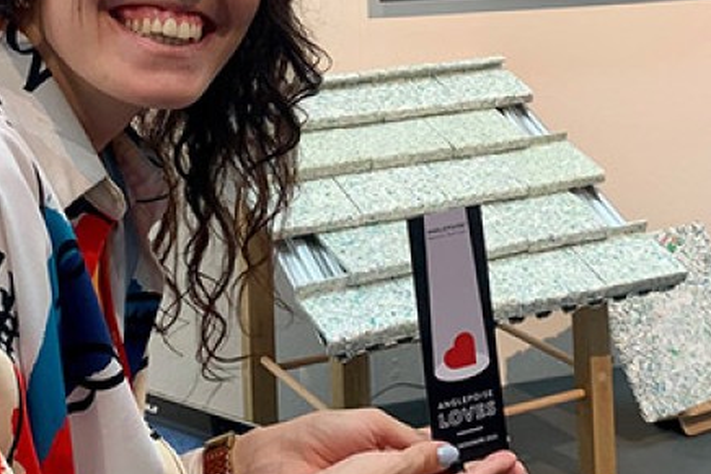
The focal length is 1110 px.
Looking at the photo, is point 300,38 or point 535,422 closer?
point 300,38

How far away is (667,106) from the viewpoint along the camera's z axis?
6.15 ft

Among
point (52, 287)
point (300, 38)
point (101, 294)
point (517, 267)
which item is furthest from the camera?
point (517, 267)

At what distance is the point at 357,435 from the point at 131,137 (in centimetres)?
36

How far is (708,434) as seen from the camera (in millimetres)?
1582

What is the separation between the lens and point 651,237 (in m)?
1.51

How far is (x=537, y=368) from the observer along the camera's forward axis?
6.11 ft

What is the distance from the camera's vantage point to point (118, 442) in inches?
30.5

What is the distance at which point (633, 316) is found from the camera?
157 cm

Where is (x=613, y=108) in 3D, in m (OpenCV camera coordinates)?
(0.43, -0.22, 1.84)

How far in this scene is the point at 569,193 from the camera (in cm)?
143

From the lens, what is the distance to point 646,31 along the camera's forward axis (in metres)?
1.84

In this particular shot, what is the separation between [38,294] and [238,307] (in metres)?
0.86

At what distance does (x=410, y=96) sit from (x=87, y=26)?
807mm

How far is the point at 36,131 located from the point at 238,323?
33.3 inches

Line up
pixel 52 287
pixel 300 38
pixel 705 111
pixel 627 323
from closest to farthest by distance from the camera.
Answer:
pixel 52 287
pixel 300 38
pixel 627 323
pixel 705 111

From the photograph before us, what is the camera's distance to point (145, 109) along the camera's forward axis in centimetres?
97

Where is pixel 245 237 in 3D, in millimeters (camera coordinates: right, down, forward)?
(-121, 0, 1229)

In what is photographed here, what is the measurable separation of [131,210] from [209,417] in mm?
308

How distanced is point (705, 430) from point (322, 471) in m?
0.82

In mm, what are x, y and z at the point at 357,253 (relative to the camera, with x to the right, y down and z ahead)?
(3, 19, 1276)

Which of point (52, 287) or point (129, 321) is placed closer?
point (52, 287)

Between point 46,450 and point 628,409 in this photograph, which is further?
point 628,409
